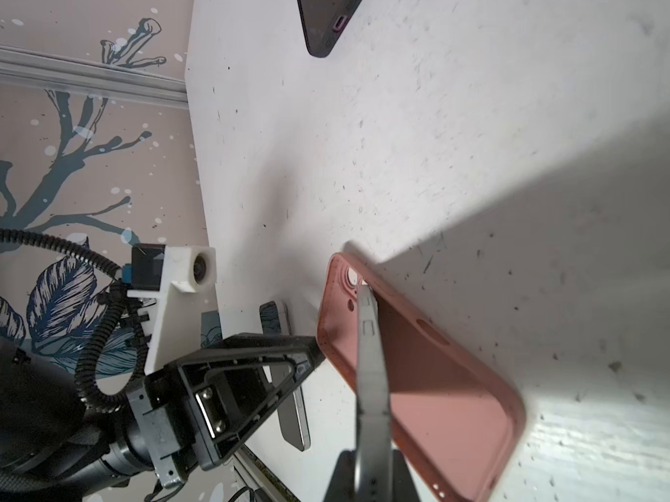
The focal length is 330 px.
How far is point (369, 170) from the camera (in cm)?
19.9
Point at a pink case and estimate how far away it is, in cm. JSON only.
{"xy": [459, 418], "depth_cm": 15.5}
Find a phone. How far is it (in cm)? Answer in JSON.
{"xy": [328, 6], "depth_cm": 20.1}
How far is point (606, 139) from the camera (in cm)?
10.0
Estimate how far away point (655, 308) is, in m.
0.10
